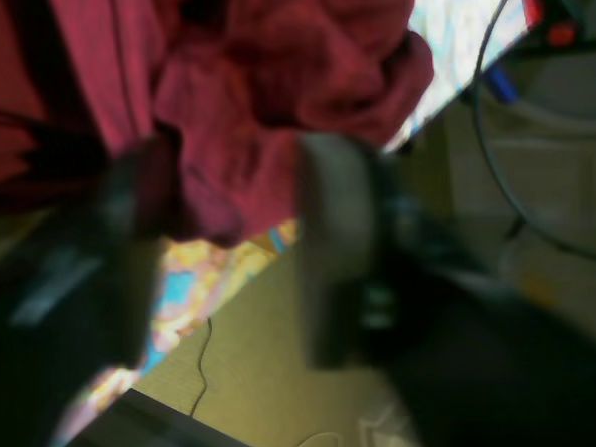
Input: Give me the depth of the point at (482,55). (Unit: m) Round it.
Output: 0.46 meters
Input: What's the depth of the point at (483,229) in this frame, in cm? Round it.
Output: 242 centimeters
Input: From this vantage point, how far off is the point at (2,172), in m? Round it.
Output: 0.14 meters
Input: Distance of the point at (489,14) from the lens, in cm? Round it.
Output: 46 centimeters
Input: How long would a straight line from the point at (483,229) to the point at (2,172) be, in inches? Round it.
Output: 96 inches
